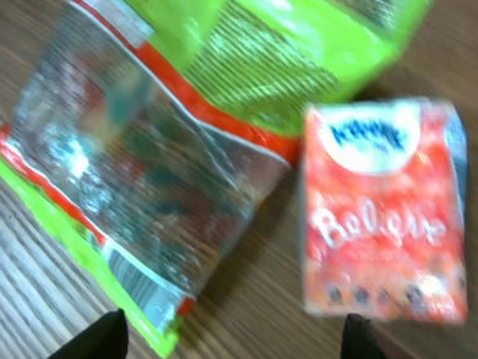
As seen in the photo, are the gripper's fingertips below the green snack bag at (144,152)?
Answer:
yes
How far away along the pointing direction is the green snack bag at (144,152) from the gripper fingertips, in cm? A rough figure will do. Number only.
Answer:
8
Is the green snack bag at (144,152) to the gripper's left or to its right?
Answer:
left
